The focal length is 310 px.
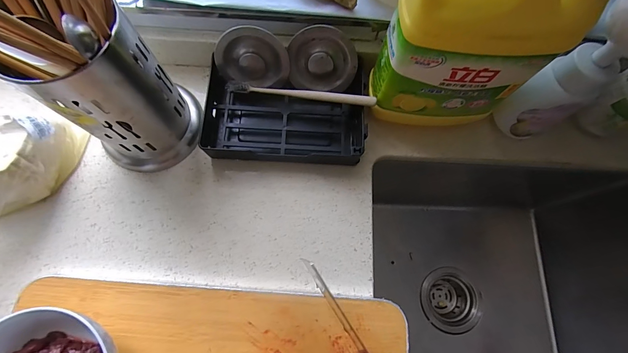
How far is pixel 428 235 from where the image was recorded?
0.570m

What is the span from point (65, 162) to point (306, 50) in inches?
12.16

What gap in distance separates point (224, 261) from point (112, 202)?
0.149m

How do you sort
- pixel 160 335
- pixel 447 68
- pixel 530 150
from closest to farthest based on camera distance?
pixel 447 68, pixel 160 335, pixel 530 150

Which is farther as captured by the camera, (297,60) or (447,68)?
(297,60)

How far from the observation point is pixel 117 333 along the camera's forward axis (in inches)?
11.97

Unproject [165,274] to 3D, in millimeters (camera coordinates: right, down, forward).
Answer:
(-162, 107, 334)

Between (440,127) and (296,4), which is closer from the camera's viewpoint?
(296,4)

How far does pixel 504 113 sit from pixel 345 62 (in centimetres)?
21.1

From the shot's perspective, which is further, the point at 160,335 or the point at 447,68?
the point at 160,335

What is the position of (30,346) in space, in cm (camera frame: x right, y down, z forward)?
(-24.8, 14.9, 26.8)

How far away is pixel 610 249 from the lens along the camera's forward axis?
1.464 ft

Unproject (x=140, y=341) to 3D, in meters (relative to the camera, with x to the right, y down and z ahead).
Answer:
(-0.172, 0.164, 0.304)

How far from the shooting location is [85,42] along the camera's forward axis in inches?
8.35

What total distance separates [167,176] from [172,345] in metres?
0.182

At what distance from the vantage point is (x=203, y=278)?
33.5cm

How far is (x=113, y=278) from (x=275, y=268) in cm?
17.2

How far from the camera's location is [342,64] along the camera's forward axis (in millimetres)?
366

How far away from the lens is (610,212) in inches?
17.75

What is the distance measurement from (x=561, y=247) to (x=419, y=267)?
0.773 ft

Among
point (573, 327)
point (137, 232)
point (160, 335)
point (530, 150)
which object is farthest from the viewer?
point (573, 327)

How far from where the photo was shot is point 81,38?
20.9cm

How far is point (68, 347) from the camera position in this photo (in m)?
0.272
